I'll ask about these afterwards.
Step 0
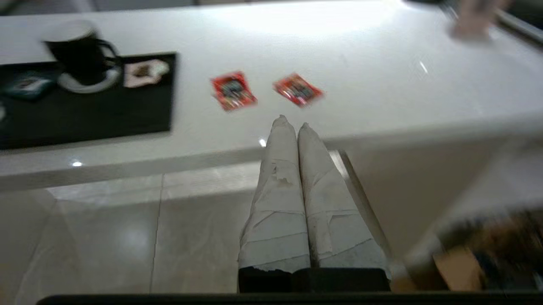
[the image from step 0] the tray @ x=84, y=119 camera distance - 471 millimetres
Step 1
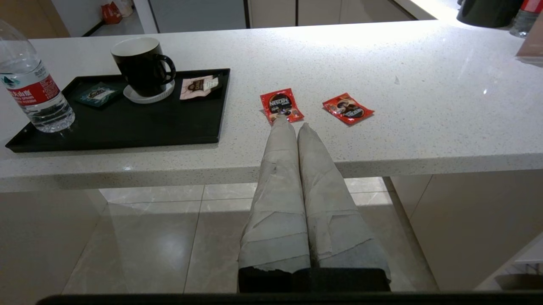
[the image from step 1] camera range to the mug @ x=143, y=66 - 516 millimetres
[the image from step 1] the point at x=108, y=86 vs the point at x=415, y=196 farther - the point at x=415, y=196
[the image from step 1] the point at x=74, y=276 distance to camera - 1173 millimetres
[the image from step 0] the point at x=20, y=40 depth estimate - 660 millimetres
